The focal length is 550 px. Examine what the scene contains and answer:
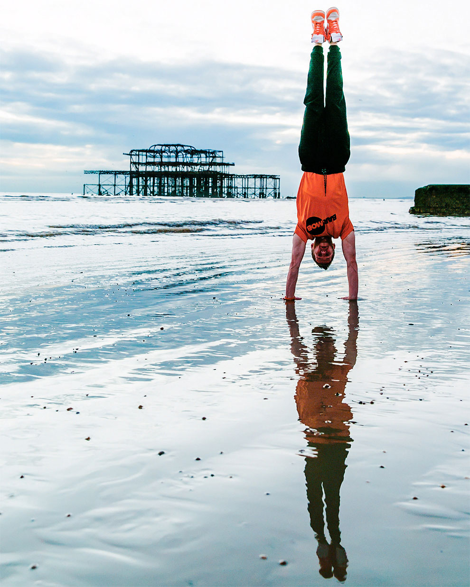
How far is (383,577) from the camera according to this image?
1.52 metres

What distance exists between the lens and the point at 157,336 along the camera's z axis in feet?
14.2

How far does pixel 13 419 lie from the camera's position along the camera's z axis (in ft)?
8.45

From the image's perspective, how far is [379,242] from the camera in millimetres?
14281

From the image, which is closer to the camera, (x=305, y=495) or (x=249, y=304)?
(x=305, y=495)

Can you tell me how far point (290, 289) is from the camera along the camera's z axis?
6.15 metres

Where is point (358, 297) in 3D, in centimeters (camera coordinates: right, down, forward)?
(142, 5, 637)

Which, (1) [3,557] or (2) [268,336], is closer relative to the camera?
(1) [3,557]

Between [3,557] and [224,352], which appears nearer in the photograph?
[3,557]

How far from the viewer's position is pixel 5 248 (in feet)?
37.5

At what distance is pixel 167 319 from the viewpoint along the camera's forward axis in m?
4.98

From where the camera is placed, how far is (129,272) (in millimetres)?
8094

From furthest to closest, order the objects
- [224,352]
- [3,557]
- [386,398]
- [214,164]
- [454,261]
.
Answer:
[214,164]
[454,261]
[224,352]
[386,398]
[3,557]

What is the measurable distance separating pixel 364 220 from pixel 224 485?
23.8 metres

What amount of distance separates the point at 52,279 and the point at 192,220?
1421 centimetres

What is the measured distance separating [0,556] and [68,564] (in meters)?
0.20

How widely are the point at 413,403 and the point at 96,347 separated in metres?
2.22

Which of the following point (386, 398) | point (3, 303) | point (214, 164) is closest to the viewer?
point (386, 398)

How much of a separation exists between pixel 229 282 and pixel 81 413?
15.5 feet

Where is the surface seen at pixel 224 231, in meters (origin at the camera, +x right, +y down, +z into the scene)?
(-0.35, -2.12, 18.72)

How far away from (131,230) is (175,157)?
193 feet

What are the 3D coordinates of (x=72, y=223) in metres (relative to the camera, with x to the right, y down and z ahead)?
(-5.11, -2.22, 17.38)

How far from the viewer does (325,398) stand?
2.97 metres
